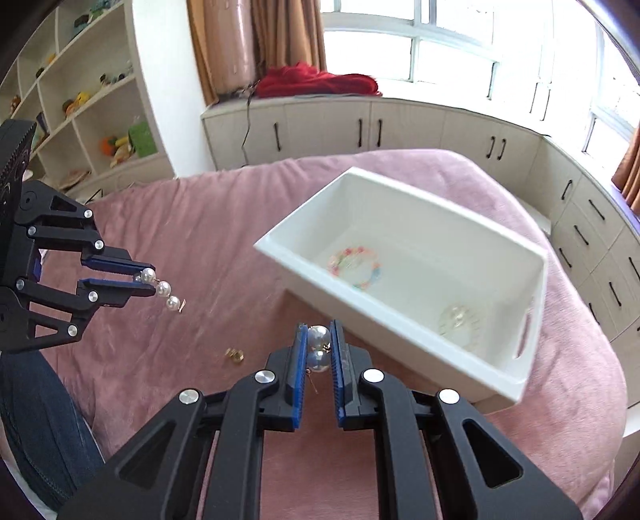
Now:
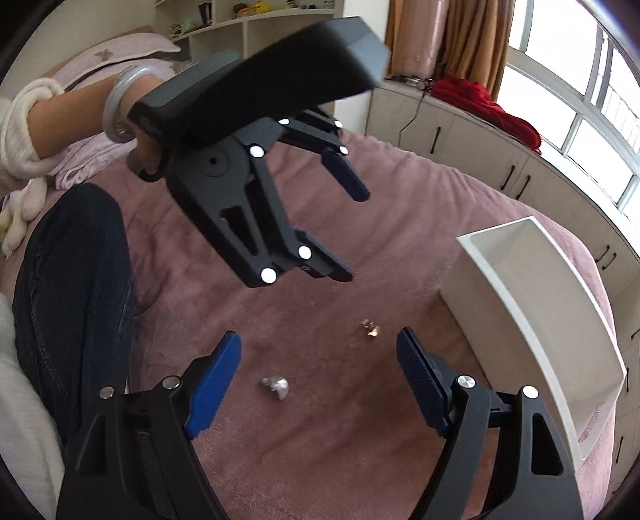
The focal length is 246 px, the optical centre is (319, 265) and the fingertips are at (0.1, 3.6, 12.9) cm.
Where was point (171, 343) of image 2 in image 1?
[118, 434]
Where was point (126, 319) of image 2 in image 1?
[84, 432]
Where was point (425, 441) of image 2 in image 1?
[325, 430]
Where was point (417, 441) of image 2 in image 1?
[317, 433]
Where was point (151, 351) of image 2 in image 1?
[111, 447]
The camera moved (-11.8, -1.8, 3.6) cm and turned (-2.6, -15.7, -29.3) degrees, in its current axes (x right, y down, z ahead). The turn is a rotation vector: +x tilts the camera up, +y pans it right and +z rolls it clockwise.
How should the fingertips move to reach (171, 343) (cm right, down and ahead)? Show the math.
Same point in image 1: (118, 434)
Lens distortion: too large to triangulate
Depth by eye: about 23.4 cm
Right of the camera: about -17.0 cm
Down from the camera: about 8.9 cm
From the fingertips = (right, down, depth) - fingertips = (-17.0, 8.9, 23.4) - (0.1, 3.6, 12.9) = (-17.1, 5.3, 10.5) cm
Between the fingers? no
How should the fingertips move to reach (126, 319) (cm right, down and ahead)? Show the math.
Same point in image 1: (84, 432)
Lens distortion: too large to triangulate
Depth by eye: about 21.7 cm
Right of the camera: about -22.5 cm
Down from the camera: about 6.3 cm
From the fingertips = (right, down, depth) - fingertips = (-22.5, 6.3, 21.7) - (0.1, 3.6, 12.9) = (-22.6, 2.7, 8.8) cm
Between the fingers? no
